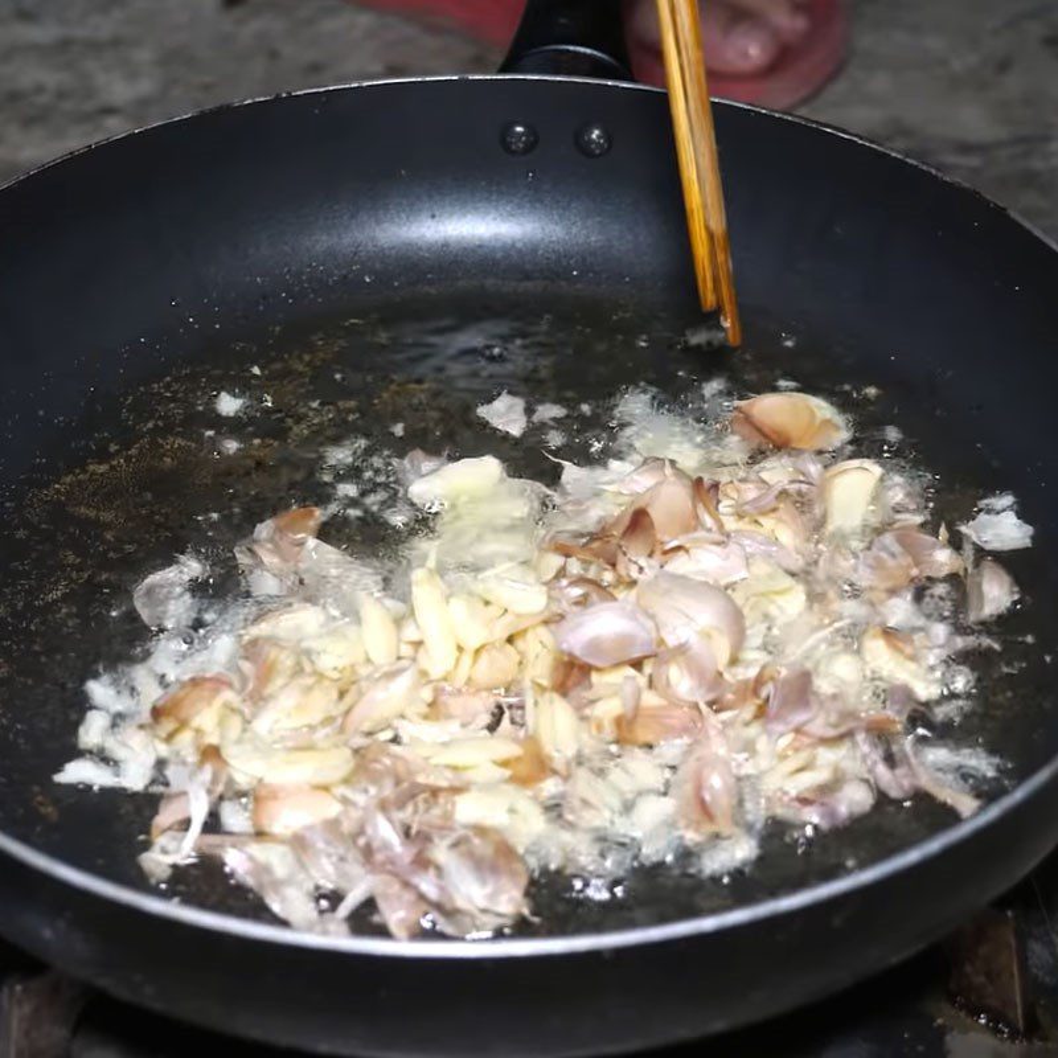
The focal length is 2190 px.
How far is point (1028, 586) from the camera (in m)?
0.505
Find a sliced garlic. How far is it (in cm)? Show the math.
Pixel: (290, 763)
Endpoints: (224, 758), (352, 769)
Apparent span = √((352 − 224)² + (769 − 758)²) = 128 px
Real span ≈ 2.7 cm
Depth = focal length × real span ÷ apparent span = 2190 × 2.7 ÷ 128 = 46.2 cm
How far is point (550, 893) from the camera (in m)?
0.442
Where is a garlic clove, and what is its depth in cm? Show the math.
Pixel: (790, 422)
Endpoints: (733, 415), (848, 429)
Apparent span = √((848 − 733)² + (429 − 415)²) = 116 px
Real span ≈ 2.8 cm
Depth = focal length × real span ÷ apparent span = 2190 × 2.8 ÷ 116 = 52.9 cm
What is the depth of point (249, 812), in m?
0.455
